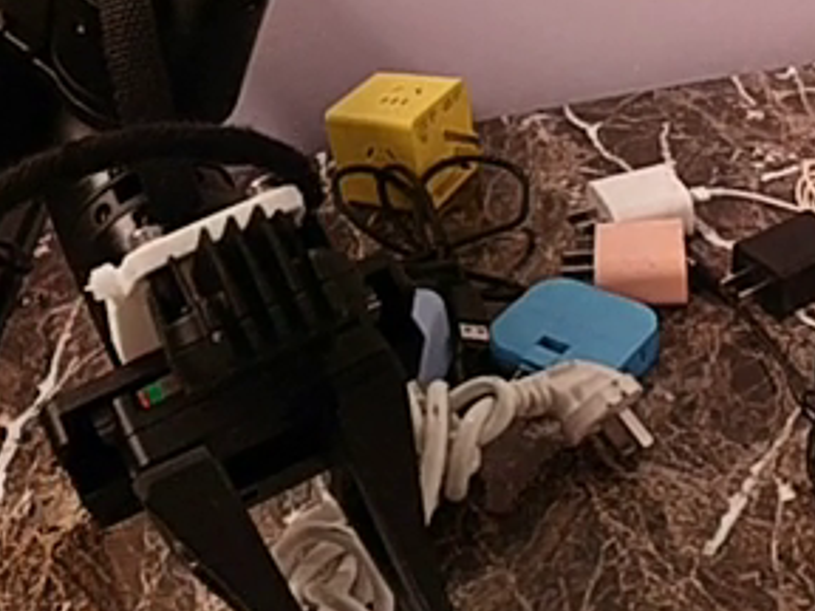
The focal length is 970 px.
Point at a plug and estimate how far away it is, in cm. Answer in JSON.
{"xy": [796, 261], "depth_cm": 41.4}
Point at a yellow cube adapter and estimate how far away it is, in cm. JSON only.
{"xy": [400, 120], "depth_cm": 50.8}
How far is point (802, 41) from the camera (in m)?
0.675
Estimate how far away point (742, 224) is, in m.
0.485
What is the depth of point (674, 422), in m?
0.382
